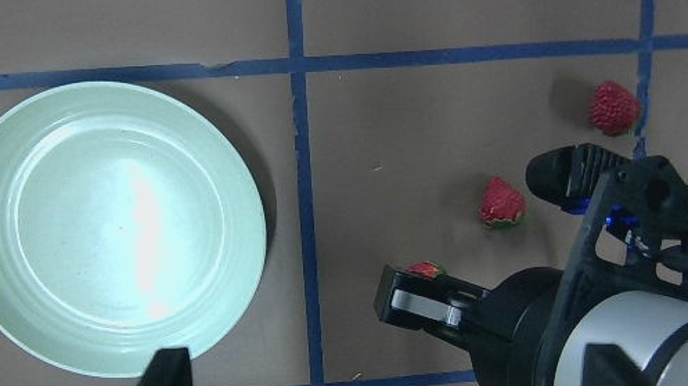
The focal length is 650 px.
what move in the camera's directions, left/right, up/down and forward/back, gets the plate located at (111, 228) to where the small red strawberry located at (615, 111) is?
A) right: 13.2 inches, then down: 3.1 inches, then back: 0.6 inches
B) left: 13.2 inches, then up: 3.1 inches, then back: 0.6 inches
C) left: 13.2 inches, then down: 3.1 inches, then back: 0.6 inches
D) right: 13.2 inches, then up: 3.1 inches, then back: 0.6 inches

D) right: 13.2 inches, then up: 3.1 inches, then back: 0.6 inches

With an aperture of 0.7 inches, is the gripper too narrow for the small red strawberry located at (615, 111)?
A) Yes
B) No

A) Yes

